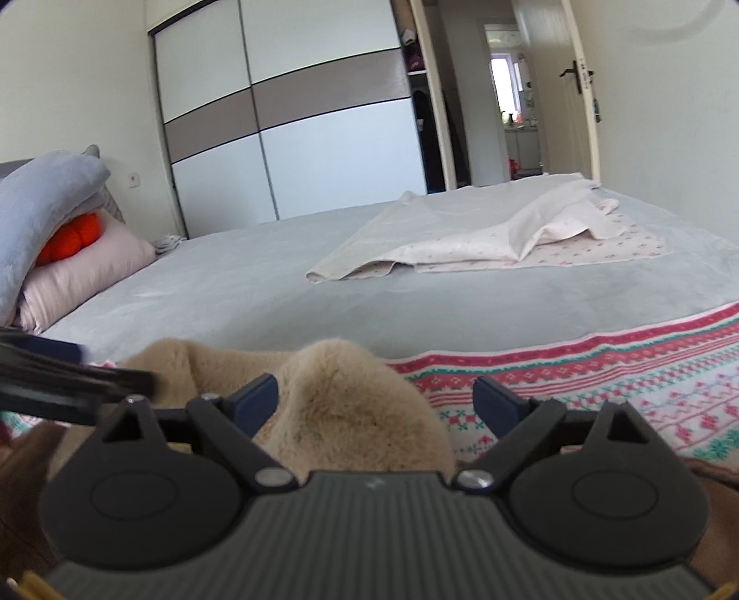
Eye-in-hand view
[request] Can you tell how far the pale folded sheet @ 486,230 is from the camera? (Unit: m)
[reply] approx. 0.46 m
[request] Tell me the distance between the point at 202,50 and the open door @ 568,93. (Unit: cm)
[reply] approx. 217 cm
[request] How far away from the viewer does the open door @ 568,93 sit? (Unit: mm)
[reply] approx. 1417 mm
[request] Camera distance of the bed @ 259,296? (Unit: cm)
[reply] approx. 49 cm
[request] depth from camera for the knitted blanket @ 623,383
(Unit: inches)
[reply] approx. 8 in
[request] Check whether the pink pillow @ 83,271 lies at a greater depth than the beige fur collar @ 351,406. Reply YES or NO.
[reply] YES
